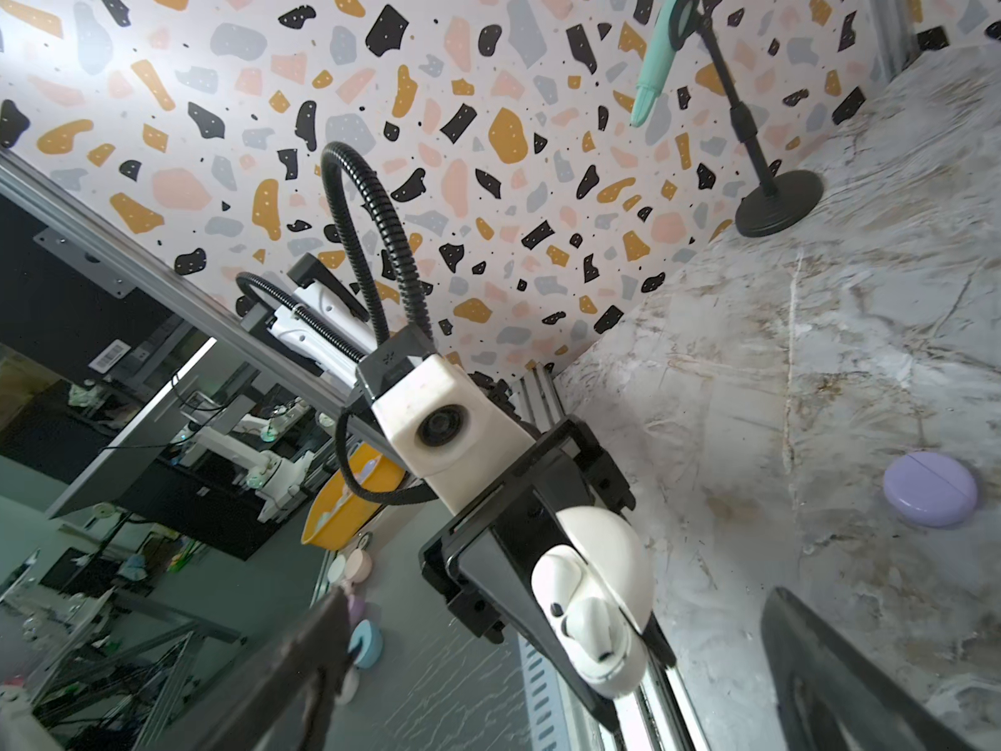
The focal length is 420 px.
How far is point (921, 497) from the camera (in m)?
0.287
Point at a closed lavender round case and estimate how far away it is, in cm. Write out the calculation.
Position in the image: (931, 487)
Endpoints: (925, 526), (936, 452)
Apparent size = sqrt((936 - 925)**2 + (526 - 452)**2) = 75 px
Real size ~ 4.9 cm
Depth = focal length * real size / apparent size = 420 * 4.9 / 75 = 27.4 cm
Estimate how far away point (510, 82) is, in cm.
58.8
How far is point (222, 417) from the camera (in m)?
0.778
